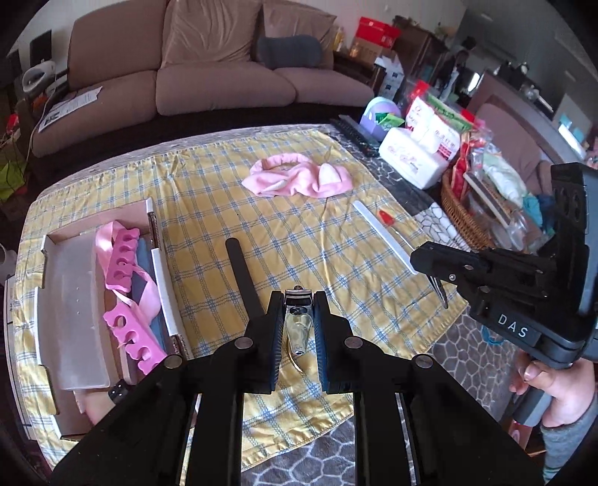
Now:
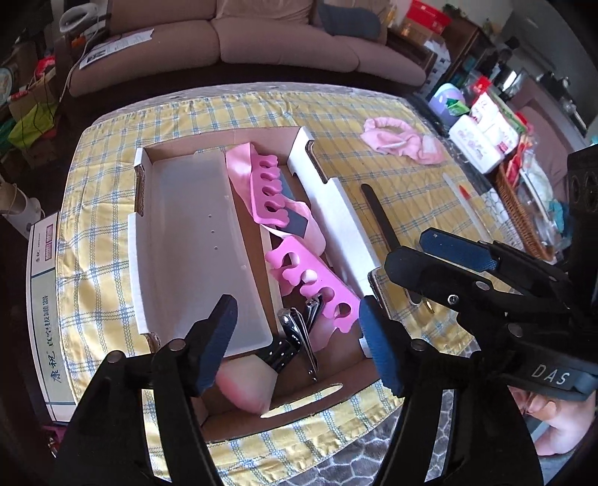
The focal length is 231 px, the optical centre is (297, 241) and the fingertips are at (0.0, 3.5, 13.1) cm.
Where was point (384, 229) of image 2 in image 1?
[241, 286]
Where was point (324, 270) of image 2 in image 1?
[143, 332]
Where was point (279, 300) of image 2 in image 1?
[125, 353]
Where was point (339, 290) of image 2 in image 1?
[153, 351]
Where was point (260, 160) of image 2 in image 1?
[124, 234]
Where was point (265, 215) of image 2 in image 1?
[113, 282]
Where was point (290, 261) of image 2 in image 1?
[119, 322]
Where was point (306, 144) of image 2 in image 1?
[149, 216]
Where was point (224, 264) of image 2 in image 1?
[83, 324]
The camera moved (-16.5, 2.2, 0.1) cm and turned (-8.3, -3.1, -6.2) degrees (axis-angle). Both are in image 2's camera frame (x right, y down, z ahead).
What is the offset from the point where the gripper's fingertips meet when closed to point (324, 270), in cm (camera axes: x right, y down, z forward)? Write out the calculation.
Same point in image 1: (143, 332)
Lens distortion: too large to triangulate
Depth by eye: about 18.7 cm
Right of the camera = (x - centre x) * depth / focal length = (324 - 297) * 18.7 / 231 = 2.2 cm
Down from the camera = (y - centre y) * depth / focal length = (270 - 241) * 18.7 / 231 = 2.3 cm
From the fingertips = (right, down, depth) - fingertips = (2.2, 2.3, 18.7) - (0.0, 3.5, 13.1) = (2.2, -1.2, 5.6) cm
Would closing now pinch that exact spot? no
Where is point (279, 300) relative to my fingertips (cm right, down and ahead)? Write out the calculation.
Same point in image 1: (125, 353)
Lens distortion: too large to triangulate
Depth by eye: about 18.5 cm
Right of the camera = (x - centre x) * depth / focal length = (279 - 297) * 18.5 / 231 = -1.4 cm
Down from the camera = (y - centre y) * depth / focal length = (300 - 241) * 18.5 / 231 = 4.7 cm
From the fingertips = (right, down, depth) - fingertips = (-1.4, 4.7, 18.5) - (0.0, 3.5, 13.1) = (-1.4, 1.2, 5.4) cm
Would closing now pinch that exact spot? no
